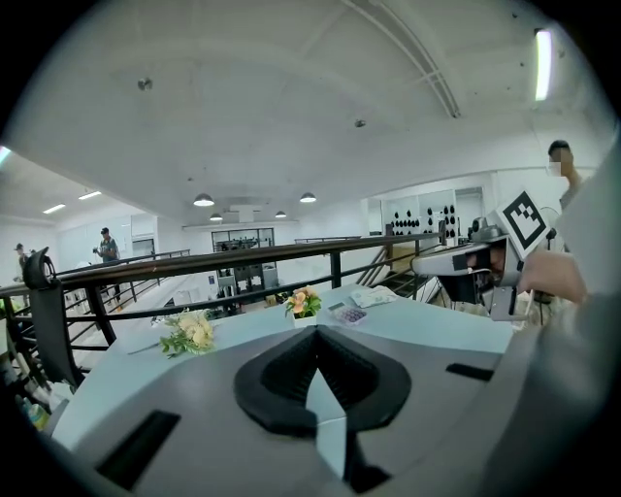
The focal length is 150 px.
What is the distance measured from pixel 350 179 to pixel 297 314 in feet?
14.483

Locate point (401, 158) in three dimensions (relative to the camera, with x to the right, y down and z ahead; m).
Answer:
(1.947, -2.069, 2.637)

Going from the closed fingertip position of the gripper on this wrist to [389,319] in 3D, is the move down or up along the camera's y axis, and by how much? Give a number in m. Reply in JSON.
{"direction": "down", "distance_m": 0.185}

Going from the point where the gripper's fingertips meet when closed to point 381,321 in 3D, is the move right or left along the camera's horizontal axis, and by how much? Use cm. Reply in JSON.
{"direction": "right", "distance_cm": 22.8}

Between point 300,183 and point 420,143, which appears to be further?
point 300,183

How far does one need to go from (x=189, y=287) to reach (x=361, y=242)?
6.134 m

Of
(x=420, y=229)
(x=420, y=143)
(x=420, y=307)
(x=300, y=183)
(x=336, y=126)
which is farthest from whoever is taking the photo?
(x=300, y=183)

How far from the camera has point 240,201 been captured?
5.338m

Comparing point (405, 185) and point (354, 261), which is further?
point (354, 261)

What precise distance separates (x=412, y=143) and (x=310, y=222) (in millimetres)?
4526

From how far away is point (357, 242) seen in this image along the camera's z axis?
100.6cm

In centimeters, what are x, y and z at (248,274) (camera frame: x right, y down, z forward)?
(-316.1, 109.6, 682.9)

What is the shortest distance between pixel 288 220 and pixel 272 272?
271.3 centimetres

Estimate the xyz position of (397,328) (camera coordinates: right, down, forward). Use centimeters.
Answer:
(26.9, 24.6, 40.1)

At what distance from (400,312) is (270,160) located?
4.472 m

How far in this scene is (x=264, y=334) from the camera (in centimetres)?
42.6

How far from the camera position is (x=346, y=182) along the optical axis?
13.644 ft

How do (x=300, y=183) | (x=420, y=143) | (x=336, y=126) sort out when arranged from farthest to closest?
(x=300, y=183) > (x=336, y=126) > (x=420, y=143)

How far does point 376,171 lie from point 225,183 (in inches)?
180.20

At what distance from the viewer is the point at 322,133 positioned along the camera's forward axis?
2.852 m

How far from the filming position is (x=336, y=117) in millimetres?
2385

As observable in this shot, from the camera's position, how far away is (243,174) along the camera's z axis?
12.912 feet

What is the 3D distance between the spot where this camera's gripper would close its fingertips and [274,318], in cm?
48.6

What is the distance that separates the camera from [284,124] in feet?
8.134

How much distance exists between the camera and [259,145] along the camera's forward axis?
294.6 centimetres

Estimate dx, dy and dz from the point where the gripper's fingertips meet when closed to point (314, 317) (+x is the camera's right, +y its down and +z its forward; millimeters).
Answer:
(-3, 145, 308)
